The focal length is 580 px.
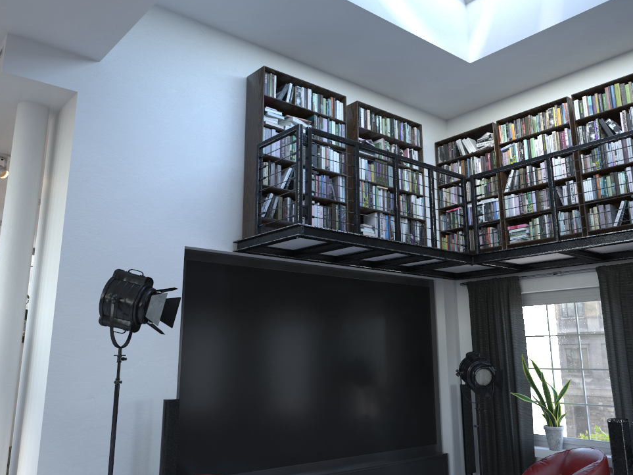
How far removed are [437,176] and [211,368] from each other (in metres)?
3.76

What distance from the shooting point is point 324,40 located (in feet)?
18.4

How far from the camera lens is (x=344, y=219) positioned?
5721 millimetres

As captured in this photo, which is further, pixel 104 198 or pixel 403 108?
pixel 403 108

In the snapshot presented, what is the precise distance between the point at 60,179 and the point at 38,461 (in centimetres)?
202

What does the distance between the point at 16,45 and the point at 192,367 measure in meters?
2.83

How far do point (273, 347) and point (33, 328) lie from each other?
79.6 inches

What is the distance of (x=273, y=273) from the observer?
556 cm

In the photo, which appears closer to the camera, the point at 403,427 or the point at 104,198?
the point at 104,198

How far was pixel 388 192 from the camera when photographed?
244 inches

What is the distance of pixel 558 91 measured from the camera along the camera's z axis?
20.9 feet

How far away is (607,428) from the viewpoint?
5.73 m

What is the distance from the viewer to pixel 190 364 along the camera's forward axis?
4886 mm

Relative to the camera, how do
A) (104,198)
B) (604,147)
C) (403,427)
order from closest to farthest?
1. (104,198)
2. (604,147)
3. (403,427)

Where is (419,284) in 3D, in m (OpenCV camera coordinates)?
(1.21, 0.55, 6.87)

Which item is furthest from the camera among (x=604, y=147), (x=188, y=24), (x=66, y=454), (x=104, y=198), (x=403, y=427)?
(x=403, y=427)

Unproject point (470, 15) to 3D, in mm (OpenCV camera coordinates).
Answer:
(1655, -2377, 6127)

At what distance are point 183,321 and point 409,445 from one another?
118 inches

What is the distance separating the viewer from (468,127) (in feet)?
23.9

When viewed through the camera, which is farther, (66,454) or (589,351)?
(589,351)

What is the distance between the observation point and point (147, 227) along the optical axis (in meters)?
4.70

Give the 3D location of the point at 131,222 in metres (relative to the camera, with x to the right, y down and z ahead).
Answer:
(-1.46, -0.12, 4.62)

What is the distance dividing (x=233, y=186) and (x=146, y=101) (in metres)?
1.04
